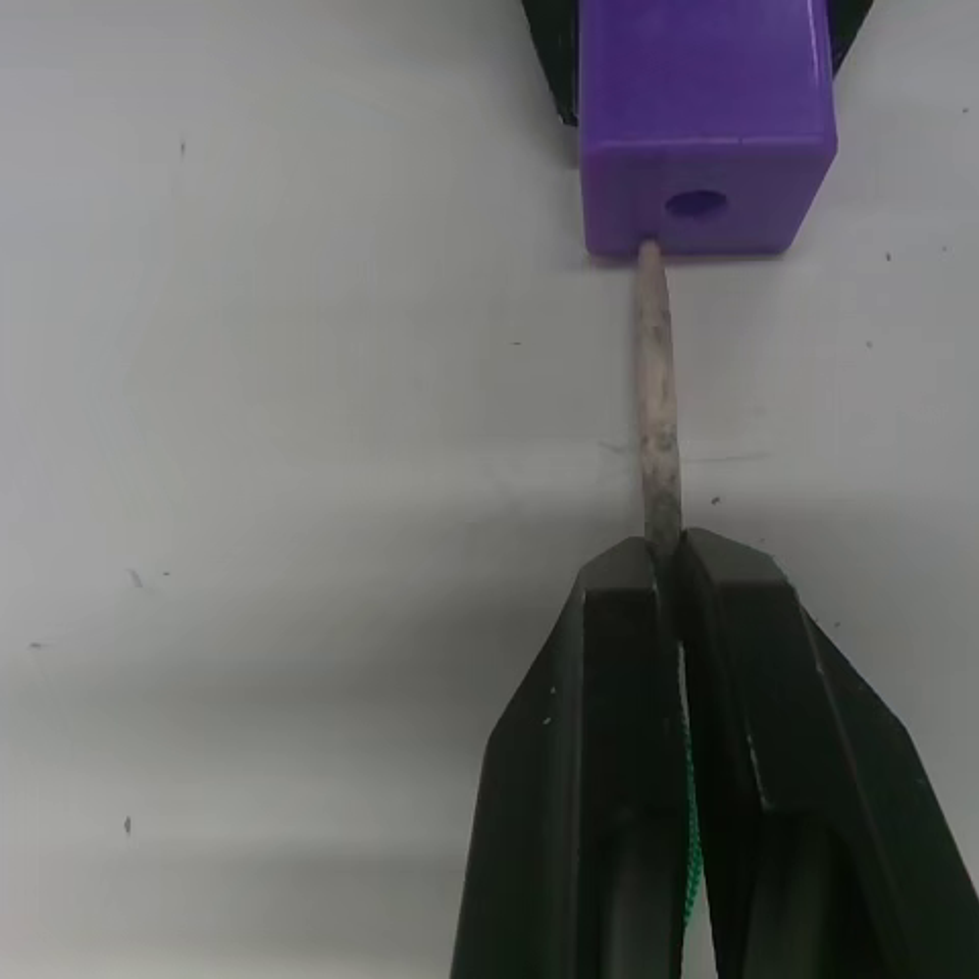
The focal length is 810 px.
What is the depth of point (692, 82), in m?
0.09
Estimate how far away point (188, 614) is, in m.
0.11
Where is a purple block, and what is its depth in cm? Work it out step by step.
Position in the image: (706, 113)
Edges: (580, 128), (835, 128)
Size in pixels = 835 - 580 = 255 px
Actual size: about 2.8 cm
Depth = focal length * actual size / size in pixels = 810 * 2.8 / 255 = 8.9 cm
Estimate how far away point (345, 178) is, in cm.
12.2
